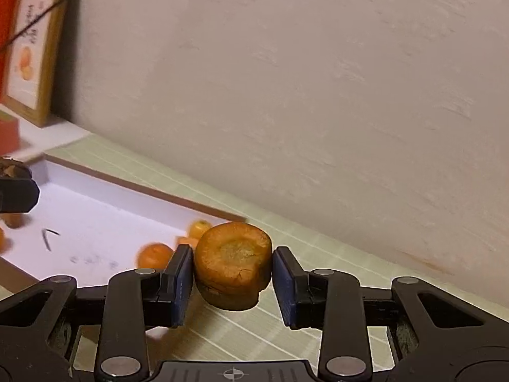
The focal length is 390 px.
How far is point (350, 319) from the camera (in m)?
0.073
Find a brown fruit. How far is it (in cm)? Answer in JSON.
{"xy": [232, 256], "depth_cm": 13.5}
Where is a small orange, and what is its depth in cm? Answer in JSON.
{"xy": [155, 256], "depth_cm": 37.2}
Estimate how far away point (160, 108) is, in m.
0.665
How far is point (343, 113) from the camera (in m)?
0.485
